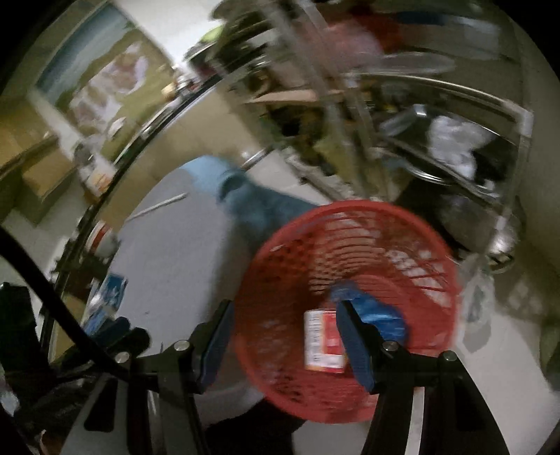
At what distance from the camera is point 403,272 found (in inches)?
9.95

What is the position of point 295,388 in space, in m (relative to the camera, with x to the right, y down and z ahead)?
(0.013, 0.152, 0.193)

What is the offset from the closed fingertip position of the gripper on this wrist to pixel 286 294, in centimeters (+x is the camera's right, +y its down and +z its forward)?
(0.4, 3.1, 16.9)

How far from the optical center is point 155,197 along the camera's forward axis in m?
0.564

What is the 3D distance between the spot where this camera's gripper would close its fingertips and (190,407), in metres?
0.088

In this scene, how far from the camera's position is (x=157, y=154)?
1.250 m

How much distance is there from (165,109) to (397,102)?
1.847 metres

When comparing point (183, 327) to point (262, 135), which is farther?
point (262, 135)

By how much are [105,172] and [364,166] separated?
2.258 meters

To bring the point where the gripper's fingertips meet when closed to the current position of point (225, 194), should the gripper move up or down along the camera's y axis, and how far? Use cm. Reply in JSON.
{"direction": "up", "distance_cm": 11.2}

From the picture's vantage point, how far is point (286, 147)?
1114 millimetres

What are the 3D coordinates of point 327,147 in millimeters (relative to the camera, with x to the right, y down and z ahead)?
(128, -284, 563)

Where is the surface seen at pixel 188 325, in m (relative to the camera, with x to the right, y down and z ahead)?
(-0.100, 0.083, 0.199)

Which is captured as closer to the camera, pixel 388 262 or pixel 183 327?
pixel 183 327

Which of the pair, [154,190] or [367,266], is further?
[154,190]

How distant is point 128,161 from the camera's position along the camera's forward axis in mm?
1178

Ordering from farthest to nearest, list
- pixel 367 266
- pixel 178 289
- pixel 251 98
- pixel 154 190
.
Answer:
pixel 251 98 > pixel 154 190 > pixel 367 266 > pixel 178 289

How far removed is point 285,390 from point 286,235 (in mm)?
183

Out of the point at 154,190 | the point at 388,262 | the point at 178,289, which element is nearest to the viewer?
the point at 178,289

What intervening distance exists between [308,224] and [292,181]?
106.1cm

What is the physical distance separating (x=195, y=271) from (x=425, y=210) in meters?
0.609

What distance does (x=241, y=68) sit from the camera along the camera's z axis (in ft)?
3.609

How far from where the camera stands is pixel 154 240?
1.240 ft

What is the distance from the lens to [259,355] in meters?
0.220

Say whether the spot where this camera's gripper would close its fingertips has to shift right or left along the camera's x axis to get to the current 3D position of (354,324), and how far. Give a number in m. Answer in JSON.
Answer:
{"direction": "right", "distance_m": 0.030}

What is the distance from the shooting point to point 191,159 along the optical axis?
1.382 m

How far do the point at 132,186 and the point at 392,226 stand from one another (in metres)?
1.711
